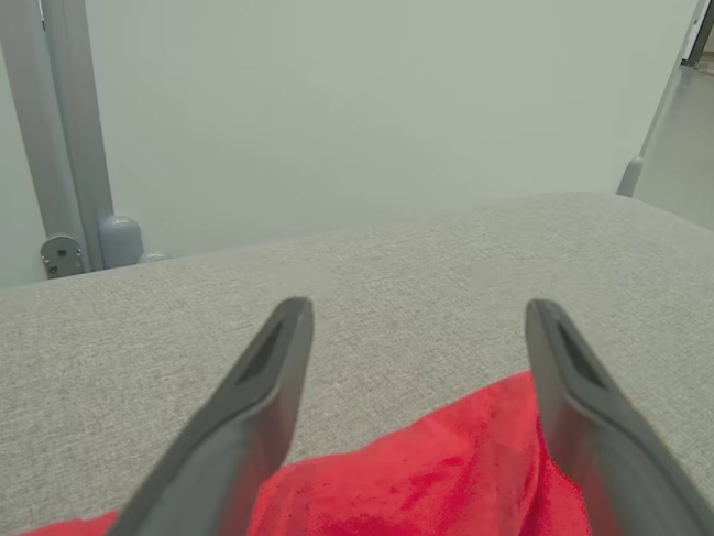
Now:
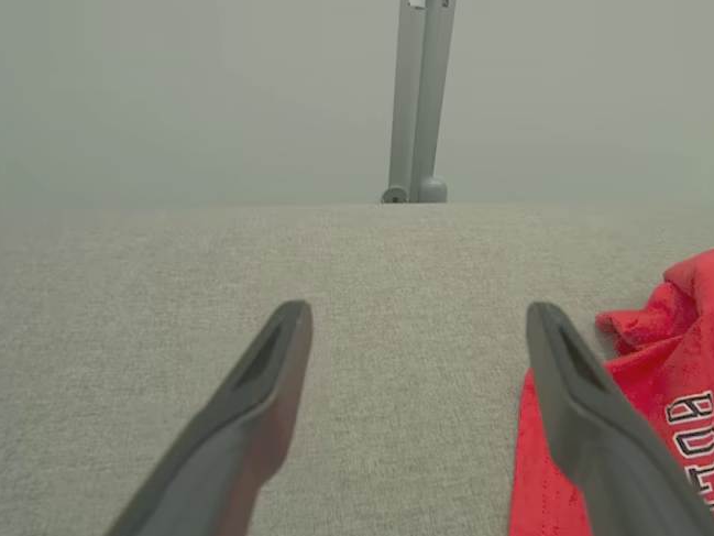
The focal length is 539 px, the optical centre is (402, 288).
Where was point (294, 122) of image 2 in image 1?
out of view
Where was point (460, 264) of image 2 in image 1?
[5, 424]
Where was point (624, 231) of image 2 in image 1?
[311, 289]
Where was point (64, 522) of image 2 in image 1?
out of view
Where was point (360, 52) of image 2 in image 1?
out of view
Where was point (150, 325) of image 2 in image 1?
out of view
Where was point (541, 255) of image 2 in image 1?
[169, 366]
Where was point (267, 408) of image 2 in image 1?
on the gripper
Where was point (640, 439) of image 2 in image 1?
on the gripper
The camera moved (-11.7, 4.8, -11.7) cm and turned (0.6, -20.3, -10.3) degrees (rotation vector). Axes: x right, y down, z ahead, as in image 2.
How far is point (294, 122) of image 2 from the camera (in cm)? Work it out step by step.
Same point in image 1: out of view, so can't triangulate
Depth ≈ 66.8 cm
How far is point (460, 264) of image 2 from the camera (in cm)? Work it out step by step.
Same point in image 1: (5, 424)
Lens distortion: too large to triangulate
Depth ≈ 35.5 cm
